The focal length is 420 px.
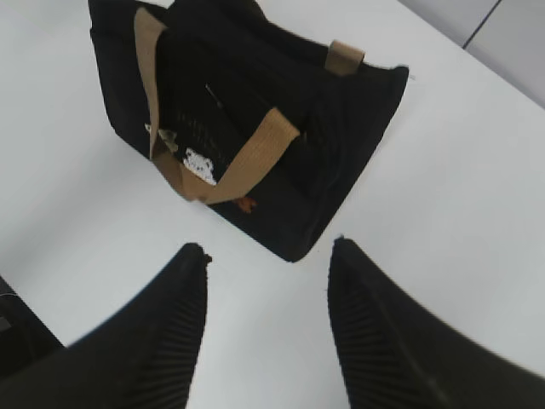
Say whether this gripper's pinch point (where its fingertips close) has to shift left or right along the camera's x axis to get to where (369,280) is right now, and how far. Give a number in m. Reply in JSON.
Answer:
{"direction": "right", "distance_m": 0.022}

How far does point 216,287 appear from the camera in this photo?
0.443 m

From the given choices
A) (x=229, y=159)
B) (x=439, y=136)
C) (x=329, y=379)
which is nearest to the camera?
(x=229, y=159)

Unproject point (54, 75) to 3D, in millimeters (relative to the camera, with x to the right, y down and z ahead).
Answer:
(-264, -136, 506)

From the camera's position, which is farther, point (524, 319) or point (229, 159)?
point (524, 319)

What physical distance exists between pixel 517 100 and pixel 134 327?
1.809ft

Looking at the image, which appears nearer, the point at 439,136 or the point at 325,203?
the point at 325,203

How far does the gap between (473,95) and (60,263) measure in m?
0.508

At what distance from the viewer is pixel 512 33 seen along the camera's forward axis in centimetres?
51.9

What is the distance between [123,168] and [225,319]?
0.204m

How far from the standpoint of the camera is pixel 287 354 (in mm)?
427

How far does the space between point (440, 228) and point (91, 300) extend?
38.1 cm

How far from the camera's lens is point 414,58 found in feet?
1.699

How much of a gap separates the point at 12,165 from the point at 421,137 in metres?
0.469

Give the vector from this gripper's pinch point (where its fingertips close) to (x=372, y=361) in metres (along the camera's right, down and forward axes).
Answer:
(0.020, 0.008, -0.039)

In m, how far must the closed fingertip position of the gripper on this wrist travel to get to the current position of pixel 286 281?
0.332

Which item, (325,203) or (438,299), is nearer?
(325,203)

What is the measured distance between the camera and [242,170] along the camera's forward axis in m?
0.348

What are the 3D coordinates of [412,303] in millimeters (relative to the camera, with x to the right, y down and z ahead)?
(28, 24, 86)

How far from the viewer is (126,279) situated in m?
0.444

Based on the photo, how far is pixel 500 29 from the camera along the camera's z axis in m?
0.524

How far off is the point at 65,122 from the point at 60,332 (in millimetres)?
233

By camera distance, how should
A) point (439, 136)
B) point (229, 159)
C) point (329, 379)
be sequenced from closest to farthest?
point (229, 159)
point (329, 379)
point (439, 136)

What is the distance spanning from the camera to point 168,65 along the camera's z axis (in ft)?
1.055

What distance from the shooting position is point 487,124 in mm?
497

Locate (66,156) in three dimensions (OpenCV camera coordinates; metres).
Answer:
(-0.236, -0.037, 0.478)

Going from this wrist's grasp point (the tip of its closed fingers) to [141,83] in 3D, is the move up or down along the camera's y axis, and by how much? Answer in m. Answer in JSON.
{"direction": "up", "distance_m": 0.116}
